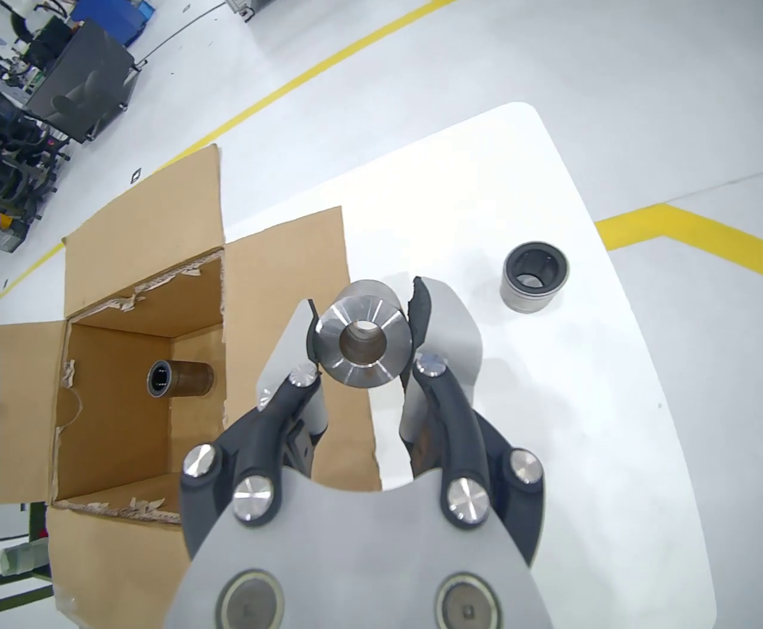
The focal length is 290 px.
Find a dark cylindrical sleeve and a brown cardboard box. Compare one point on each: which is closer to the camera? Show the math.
Dark cylindrical sleeve: pixel (177, 379), depth ≈ 37.6 cm
Brown cardboard box: pixel (143, 237), depth ≈ 30.7 cm
Compare the depths: 30.7 < 37.6
Closer to the camera: brown cardboard box
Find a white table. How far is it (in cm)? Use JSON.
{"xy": [597, 416], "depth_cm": 25.1}
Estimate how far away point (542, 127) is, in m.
0.33
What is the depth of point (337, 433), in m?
0.18
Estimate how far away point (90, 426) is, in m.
0.35
